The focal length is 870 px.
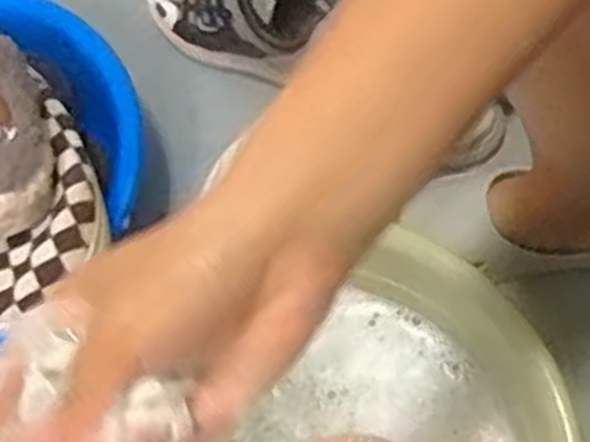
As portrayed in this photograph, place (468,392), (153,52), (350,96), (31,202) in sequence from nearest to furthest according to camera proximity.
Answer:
(350,96)
(468,392)
(31,202)
(153,52)

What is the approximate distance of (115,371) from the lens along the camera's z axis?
288 millimetres

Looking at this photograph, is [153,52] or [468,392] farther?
[153,52]

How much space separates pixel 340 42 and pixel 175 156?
1.953 feet

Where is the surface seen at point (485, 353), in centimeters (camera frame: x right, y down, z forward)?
(14.0, 9.7, 62.0)

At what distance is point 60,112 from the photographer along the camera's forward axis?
768mm

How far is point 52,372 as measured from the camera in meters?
0.305

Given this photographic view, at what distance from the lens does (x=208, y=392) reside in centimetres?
30.5

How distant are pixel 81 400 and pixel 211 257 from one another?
6.2 centimetres

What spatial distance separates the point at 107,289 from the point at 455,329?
1.266 ft

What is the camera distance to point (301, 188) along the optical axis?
29.2 centimetres

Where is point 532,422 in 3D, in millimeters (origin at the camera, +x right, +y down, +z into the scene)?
(170, 145, 599)

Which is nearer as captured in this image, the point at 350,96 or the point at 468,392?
the point at 350,96

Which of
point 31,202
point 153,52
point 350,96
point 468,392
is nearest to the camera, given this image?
point 350,96

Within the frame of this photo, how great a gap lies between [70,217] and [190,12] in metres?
0.258

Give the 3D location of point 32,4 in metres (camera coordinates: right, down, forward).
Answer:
(-0.224, -0.187, 0.842)

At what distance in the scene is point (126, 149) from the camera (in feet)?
2.555

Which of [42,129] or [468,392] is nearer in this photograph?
[468,392]

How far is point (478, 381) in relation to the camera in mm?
637

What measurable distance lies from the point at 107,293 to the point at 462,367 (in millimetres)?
403

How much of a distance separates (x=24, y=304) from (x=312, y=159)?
17.49 inches

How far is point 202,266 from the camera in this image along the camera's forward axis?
0.948 feet

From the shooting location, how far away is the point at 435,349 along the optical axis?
25.61 inches
